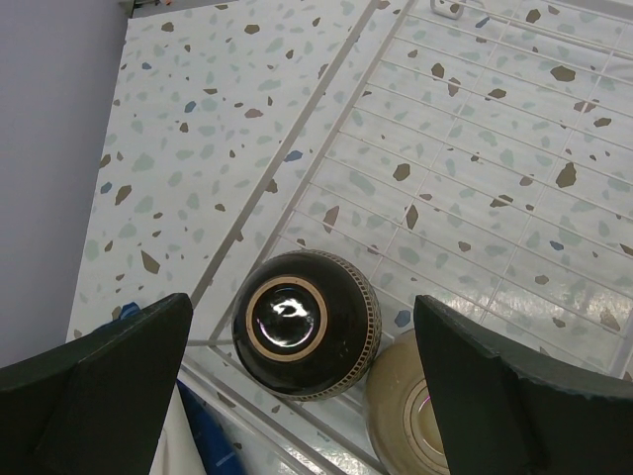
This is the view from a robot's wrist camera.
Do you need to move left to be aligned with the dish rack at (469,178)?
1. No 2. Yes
1. No
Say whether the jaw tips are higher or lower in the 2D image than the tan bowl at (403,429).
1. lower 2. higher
2. higher
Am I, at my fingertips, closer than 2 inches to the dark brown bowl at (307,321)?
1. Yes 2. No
2. No
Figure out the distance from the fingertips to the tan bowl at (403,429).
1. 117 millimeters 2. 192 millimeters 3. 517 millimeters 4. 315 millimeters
1. 117 millimeters
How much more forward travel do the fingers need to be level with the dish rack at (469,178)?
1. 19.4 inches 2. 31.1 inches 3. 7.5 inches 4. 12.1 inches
3. 7.5 inches
